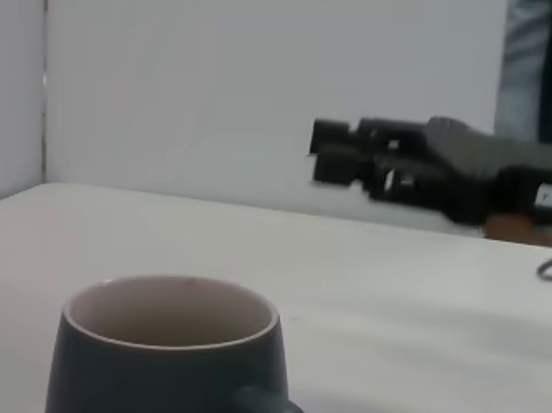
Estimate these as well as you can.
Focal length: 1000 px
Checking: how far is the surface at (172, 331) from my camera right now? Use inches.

Its depth is about 15.7 in.

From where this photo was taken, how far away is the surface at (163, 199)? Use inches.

The surface at (163, 199) sits about 35.6 in away.

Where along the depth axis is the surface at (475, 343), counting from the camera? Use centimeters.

The camera is 59.9 cm from the surface at (475, 343).

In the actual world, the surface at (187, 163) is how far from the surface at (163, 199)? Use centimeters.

Around 3.9 cm.

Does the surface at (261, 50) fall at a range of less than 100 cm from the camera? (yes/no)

yes

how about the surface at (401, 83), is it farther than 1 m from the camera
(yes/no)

no

